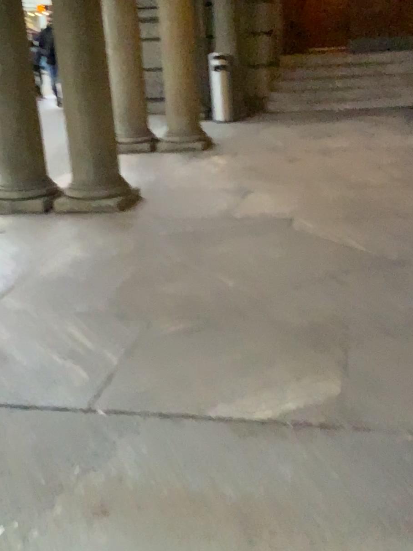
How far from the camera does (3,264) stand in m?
4.67

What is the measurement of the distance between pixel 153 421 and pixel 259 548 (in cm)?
78

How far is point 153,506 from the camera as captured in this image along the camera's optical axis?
233 centimetres

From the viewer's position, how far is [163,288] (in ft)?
13.4

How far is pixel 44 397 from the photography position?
9.87ft

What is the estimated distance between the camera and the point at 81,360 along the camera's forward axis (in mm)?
3308

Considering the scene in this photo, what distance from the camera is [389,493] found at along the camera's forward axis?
7.55ft

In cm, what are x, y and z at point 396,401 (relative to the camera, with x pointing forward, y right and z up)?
(280, 73, -48)

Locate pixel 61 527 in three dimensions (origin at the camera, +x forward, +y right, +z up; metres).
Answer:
(2.26, -0.44, -0.77)

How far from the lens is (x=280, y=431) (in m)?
2.66

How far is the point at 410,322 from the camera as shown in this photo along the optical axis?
3.44 metres

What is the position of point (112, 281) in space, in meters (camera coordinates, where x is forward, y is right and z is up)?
(4.25, -0.55, -0.03)

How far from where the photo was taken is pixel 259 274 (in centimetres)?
419
